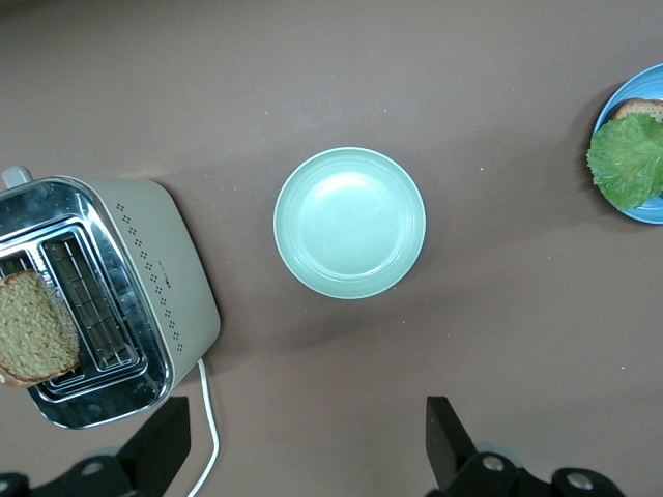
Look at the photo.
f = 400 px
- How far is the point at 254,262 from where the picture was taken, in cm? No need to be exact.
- Maybe 56 centimeters.
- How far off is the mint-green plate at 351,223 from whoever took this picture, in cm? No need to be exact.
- The camera is 54 centimeters from the mint-green plate at 351,223.
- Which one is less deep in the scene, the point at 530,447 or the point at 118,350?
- The point at 118,350.
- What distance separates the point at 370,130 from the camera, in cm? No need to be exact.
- 53 centimeters.
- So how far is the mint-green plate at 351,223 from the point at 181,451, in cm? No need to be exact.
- About 42 centimeters apart.
